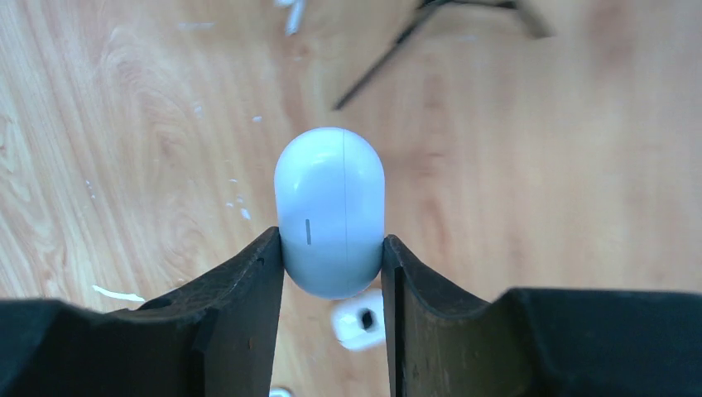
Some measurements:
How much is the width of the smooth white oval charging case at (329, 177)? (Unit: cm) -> Something like 3.9 centimeters.
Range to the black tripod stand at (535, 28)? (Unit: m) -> I'd say 0.294 meters.
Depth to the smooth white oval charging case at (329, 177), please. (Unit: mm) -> Maybe 123 millimeters.
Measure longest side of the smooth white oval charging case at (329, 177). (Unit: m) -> Approximately 0.067 meters.
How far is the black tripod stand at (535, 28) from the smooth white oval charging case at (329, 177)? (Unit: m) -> The distance is about 0.272 meters.
